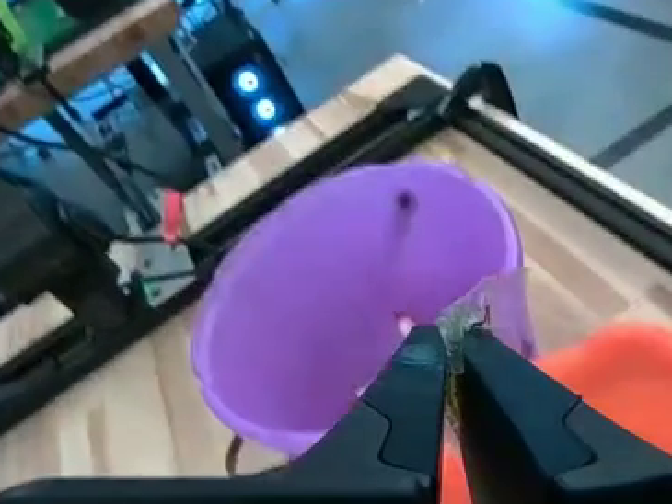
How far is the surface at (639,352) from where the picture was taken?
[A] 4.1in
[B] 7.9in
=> [B] 7.9in
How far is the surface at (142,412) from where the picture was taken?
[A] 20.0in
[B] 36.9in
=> [A] 20.0in
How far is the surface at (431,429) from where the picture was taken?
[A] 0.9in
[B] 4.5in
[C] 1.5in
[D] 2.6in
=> [D] 2.6in
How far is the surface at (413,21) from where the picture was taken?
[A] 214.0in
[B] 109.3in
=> [B] 109.3in
